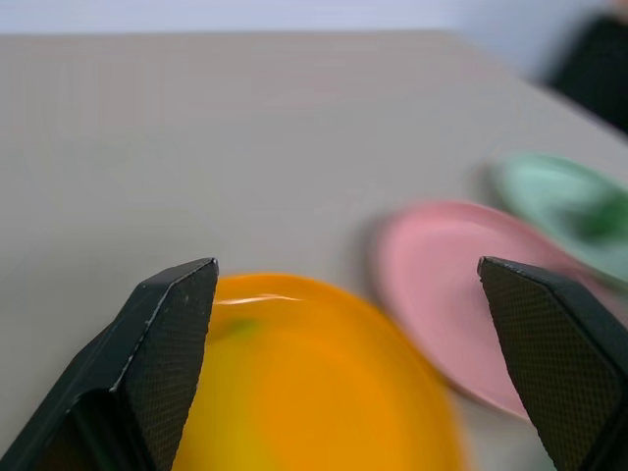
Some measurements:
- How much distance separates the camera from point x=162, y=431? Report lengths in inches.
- 2.6 in
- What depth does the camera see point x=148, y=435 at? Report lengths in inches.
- 2.5 in
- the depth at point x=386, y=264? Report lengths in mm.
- 304 mm
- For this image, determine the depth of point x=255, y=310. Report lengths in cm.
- 25.1 cm
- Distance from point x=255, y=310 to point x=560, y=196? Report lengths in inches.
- 16.0 in
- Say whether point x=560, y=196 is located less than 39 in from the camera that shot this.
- Yes
